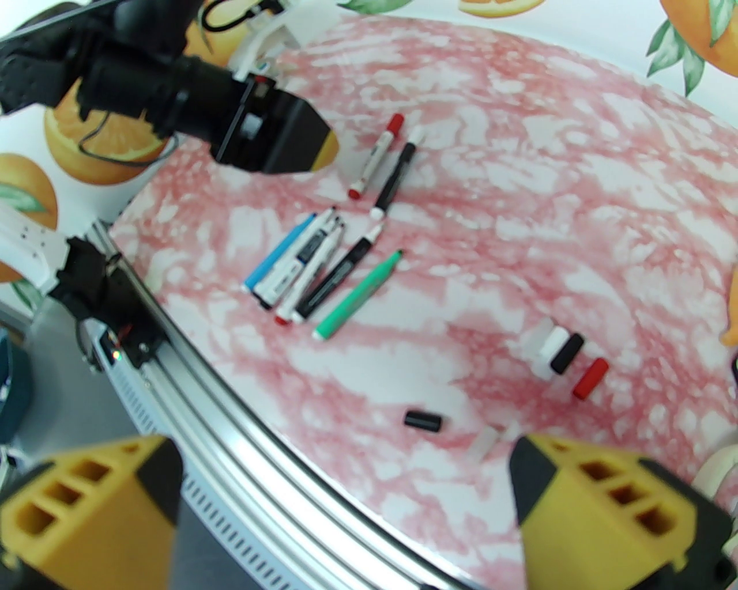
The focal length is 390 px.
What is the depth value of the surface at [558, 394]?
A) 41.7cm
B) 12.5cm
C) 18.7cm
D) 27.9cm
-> D)
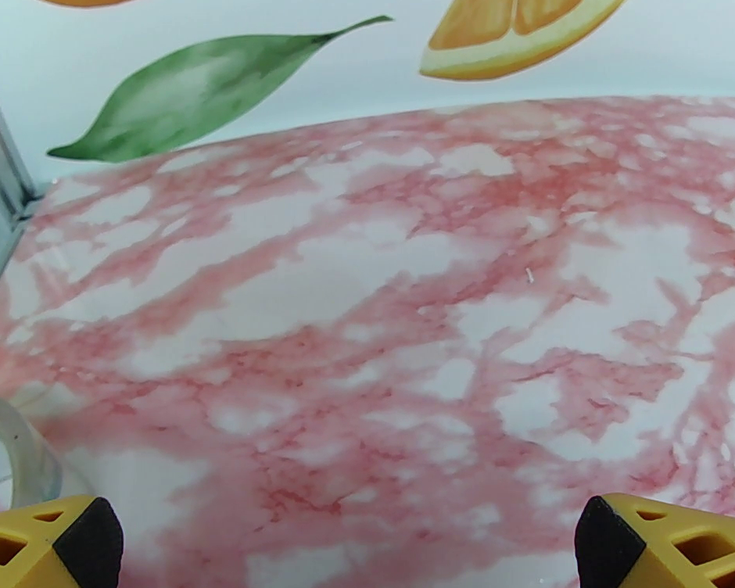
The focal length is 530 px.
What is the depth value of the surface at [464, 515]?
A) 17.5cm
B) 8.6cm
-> A)
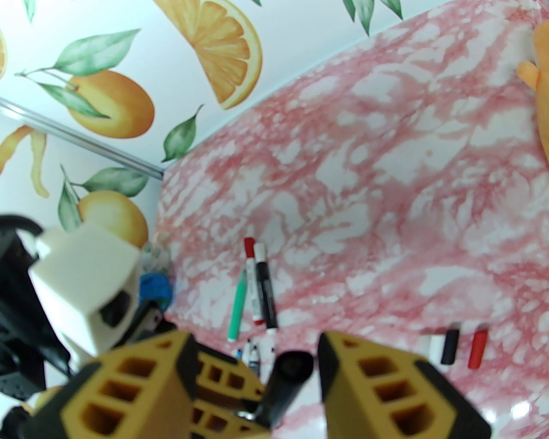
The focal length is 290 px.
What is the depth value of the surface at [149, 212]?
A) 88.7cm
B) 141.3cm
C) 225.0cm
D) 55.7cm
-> A)
